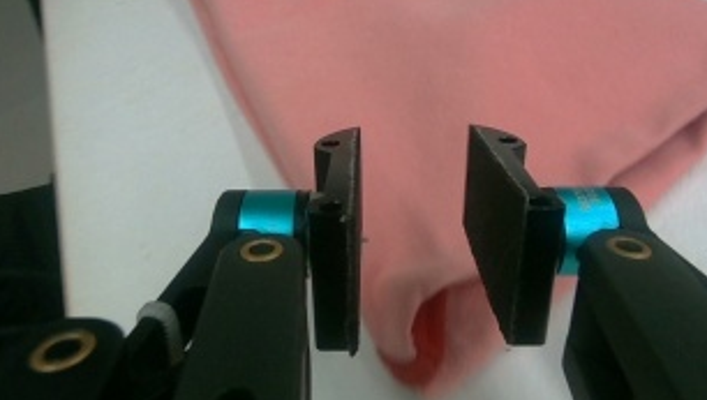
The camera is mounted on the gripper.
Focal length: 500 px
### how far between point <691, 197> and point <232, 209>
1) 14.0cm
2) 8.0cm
1)

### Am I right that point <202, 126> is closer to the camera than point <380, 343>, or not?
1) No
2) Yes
1)

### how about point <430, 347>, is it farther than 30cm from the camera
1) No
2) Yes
1)

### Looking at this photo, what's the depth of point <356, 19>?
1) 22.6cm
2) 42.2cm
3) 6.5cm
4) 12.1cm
1)

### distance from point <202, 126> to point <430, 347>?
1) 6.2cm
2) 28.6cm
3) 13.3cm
3)

